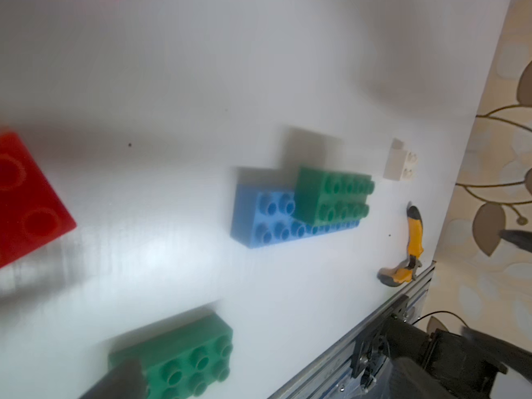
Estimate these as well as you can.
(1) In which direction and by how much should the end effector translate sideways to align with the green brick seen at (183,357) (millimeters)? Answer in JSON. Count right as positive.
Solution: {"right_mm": -45}
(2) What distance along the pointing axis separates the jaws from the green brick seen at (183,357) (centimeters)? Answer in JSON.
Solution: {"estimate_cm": 3}
